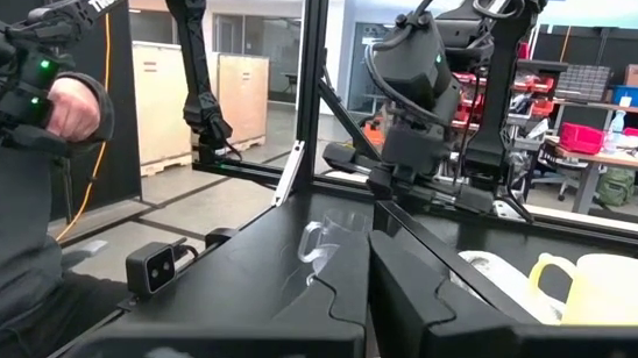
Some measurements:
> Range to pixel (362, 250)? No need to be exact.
Close to 0.09 m.
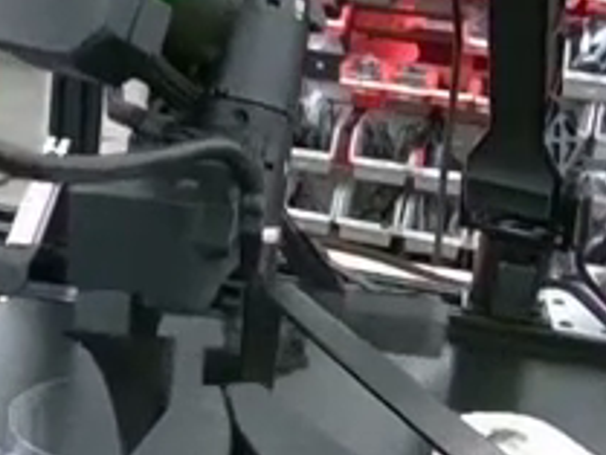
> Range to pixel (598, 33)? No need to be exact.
Close to 2.26 m.
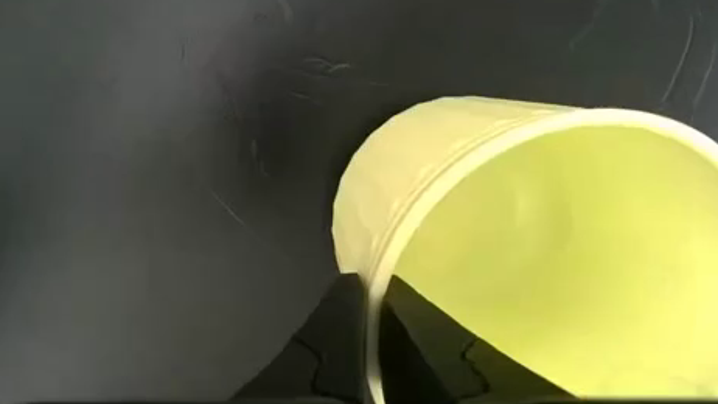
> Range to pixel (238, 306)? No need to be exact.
Close to 0.19 m.
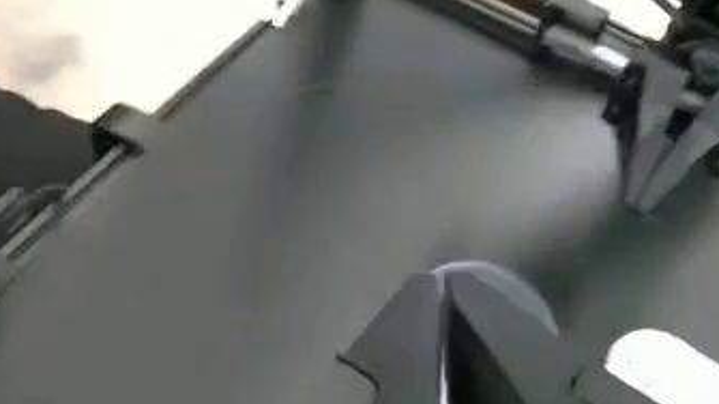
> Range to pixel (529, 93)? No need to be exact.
Close to 0.55 m.
